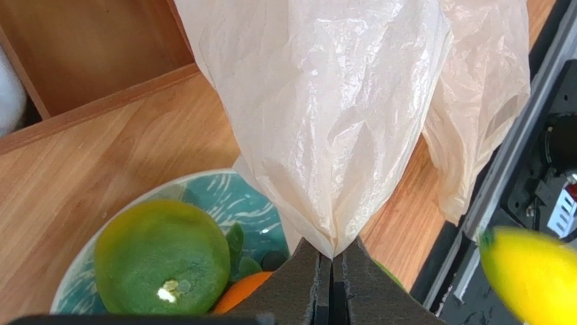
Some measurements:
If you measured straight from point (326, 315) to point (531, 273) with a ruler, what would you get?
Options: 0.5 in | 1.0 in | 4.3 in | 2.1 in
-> 4.3 in
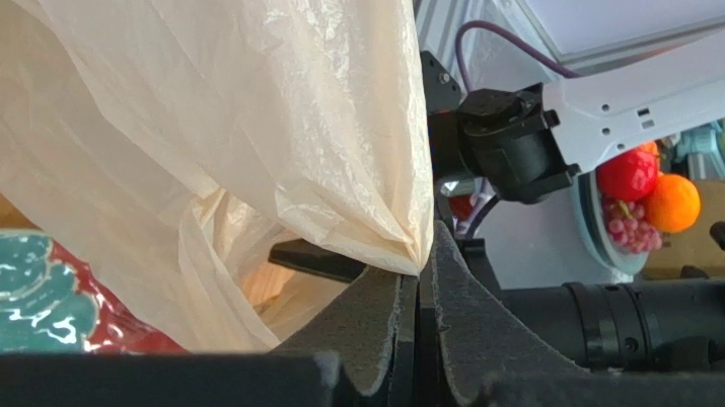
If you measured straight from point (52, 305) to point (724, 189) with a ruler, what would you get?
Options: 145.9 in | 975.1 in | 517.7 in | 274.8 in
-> 145.9 in
